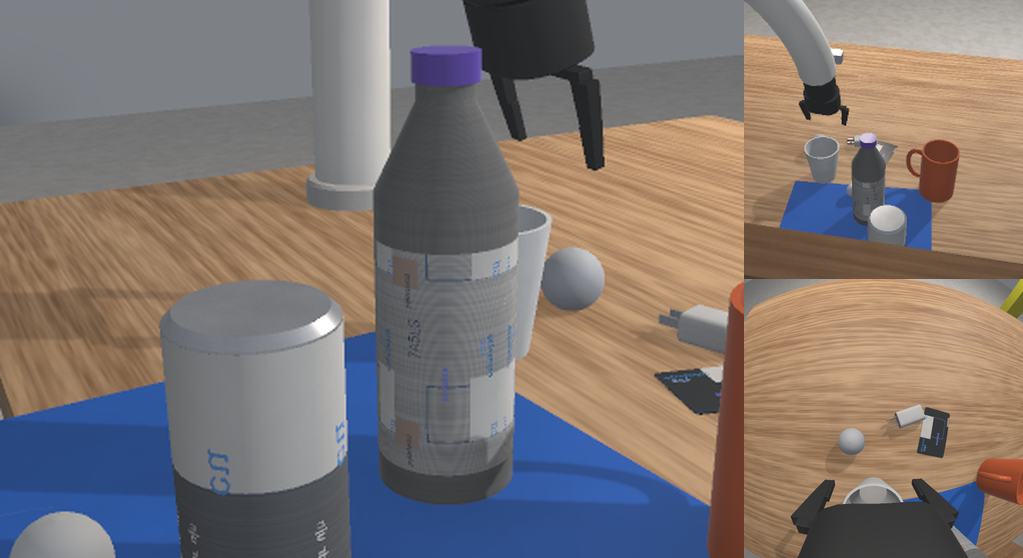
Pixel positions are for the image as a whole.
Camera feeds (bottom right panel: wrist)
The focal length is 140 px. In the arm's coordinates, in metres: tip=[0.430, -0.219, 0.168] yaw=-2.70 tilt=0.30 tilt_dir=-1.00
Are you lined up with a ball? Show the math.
Ball: pixel (851, 441)
Spot straight below the gripper: (873, 465)
Offset right in the picture ≈ -0.032 m
Offset up in the picture ≈ 0.040 m
Picture right, in the arm's axes = (cos(yaw), sin(yaw)) = (cos(-2.70), sin(-2.70)) = (-0.904, -0.427)
Picture up, in the arm's axes = (-sin(yaw), cos(yaw)) = (0.427, -0.904)
Move = offset right * picture right + offset up * picture up = -0.032 * (-0.904, -0.427) + 0.040 * (0.427, -0.904) = (0.046, -0.022) m
Goal = tip + move = (0.430, -0.219) + (0.046, -0.022) = (0.476, -0.241) m
Distance to move = sqrt(0.046^2 + (-0.022)^2) = 0.051 m
Lined up (within 0.02 m)? 0.051 >= 0.02, so no
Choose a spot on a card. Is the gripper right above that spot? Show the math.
Card: pixel (933, 433)
Spot straight below the gripper: (873, 465)
Offset right in the picture ≈ 0.110 m
Offset up in the picture ≈ 0.054 m
Picture right, in the arm's axes = (cos(yaw), sin(yaw)) = (cos(-2.70), sin(-2.70)) = (-0.904, -0.427)
Picture up, in the arm's axes = (-sin(yaw), cos(yaw)) = (0.427, -0.904)
Move = offset right * picture right + offset up * picture up = 0.110 * (-0.904, -0.427) + 0.054 * (0.427, -0.904) = (-0.076, -0.096) m
Goal = tip + move = (0.430, -0.219) + (-0.076, -0.096) = (0.354, -0.315) m
Distance to move = sqrt((-0.076)^2 + (-0.096)^2) = 0.122 m
Lined up (within 0.02 m)? 0.122 >= 0.02, so no
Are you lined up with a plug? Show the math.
Plug: pixel (908, 416)
Spot straight below the gripper: (873, 465)
Offset right in the picture ≈ 0.059 m
Offset up in the picture ≈ 0.082 m
Picture right, in the arm's axes = (cos(yaw), sin(yaw)) = (cos(-2.70), sin(-2.70)) = (-0.904, -0.427)
Picture up, in the arm's axes = (-sin(yaw), cos(yaw)) = (0.427, -0.904)
Move = offset right * picture right + offset up * picture up = 0.059 * (-0.904, -0.427) + 0.082 * (0.427, -0.904) = (-0.018, -0.099) m
Goal = tip + move = (0.430, -0.219) + (-0.018, -0.099) = (0.412, -0.318) m
Distance to move = sqrt((-0.018)^2 + (-0.099)^2) = 0.101 m
Lined up (within 0.02 m)? 0.101 >= 0.02, so no
